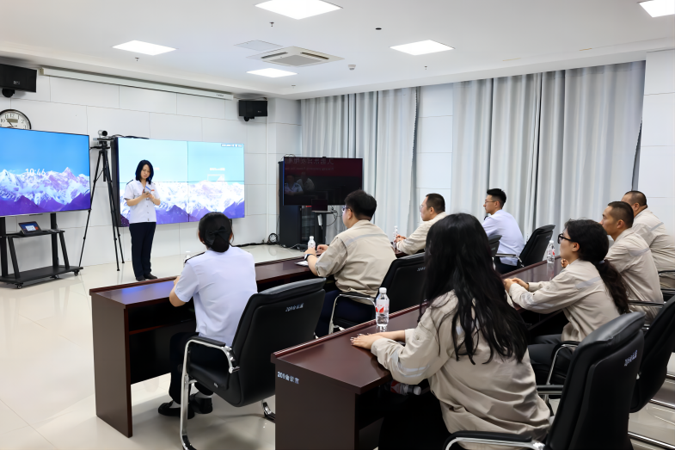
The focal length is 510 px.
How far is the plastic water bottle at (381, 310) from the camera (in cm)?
236.5
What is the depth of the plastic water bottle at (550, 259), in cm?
421.9
